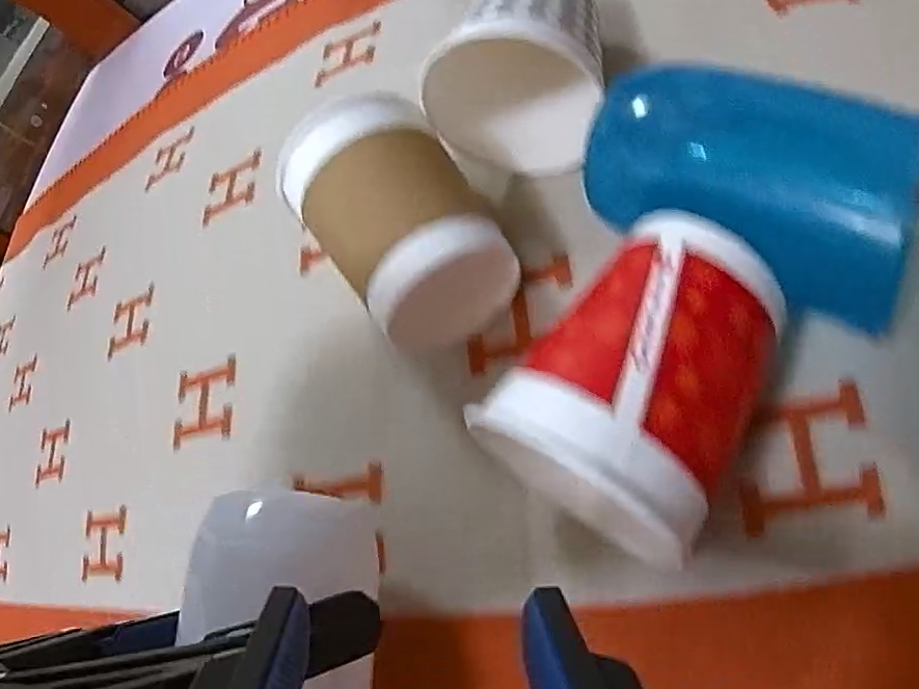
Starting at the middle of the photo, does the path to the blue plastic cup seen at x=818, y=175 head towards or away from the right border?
Towards.
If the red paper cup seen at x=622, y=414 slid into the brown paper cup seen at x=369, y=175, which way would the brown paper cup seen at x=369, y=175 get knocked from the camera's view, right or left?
Left.
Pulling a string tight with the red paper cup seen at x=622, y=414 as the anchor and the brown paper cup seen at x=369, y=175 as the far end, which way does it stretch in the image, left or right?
Left.
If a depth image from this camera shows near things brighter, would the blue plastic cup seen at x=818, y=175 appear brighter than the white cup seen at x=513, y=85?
Yes.
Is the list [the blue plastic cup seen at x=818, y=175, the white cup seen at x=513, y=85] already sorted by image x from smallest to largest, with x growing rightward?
No.
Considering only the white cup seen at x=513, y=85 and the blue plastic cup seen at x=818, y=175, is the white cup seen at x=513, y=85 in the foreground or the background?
The background.
